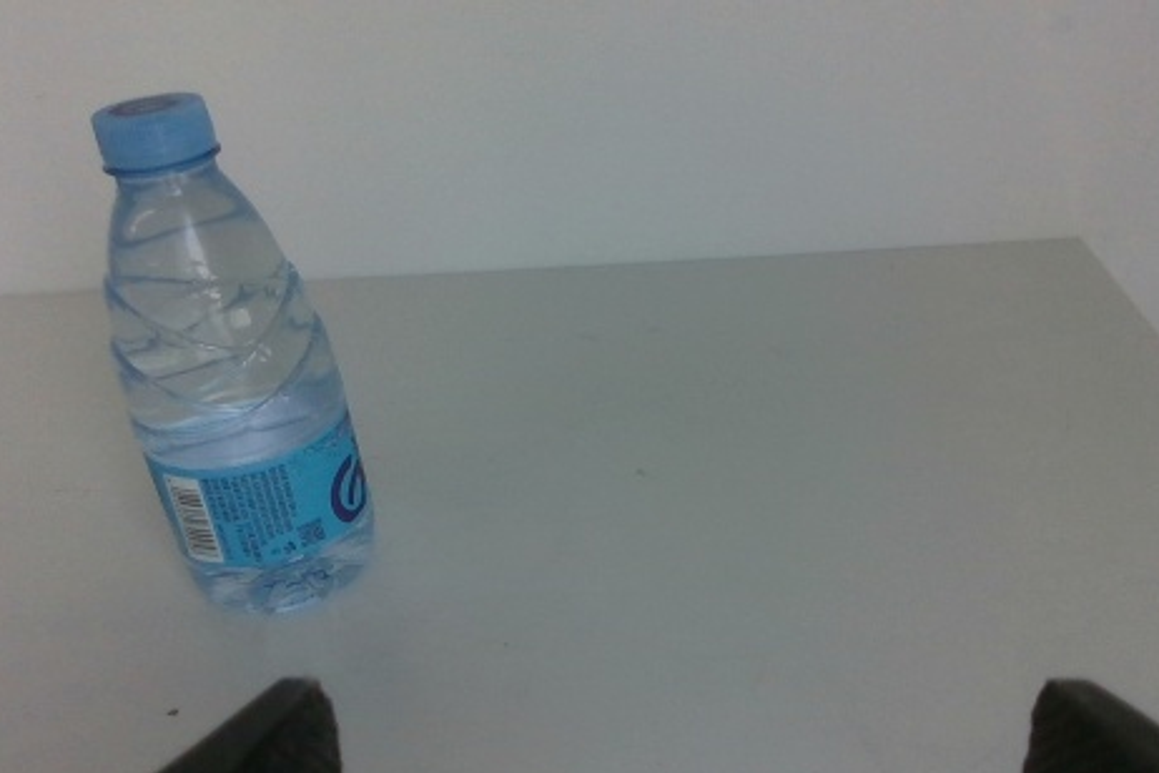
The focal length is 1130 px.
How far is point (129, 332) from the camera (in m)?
0.34
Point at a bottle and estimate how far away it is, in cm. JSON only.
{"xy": [219, 340], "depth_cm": 33.6}
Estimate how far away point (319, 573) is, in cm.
38.4
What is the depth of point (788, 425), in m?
0.48
